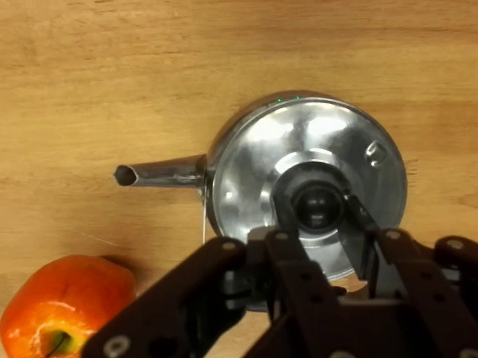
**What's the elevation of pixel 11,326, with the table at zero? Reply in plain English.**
Measured up from the table, pixel 11,326 is at 0.080 m.

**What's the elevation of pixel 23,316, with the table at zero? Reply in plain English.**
Pixel 23,316 is 0.080 m above the table.

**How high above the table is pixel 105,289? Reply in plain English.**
Measured up from the table, pixel 105,289 is at 0.061 m.

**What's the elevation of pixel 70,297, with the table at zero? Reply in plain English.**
Relative to the table, the height of pixel 70,297 is 0.075 m.

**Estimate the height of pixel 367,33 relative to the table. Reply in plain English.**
Pixel 367,33 is 0.000 m above the table.

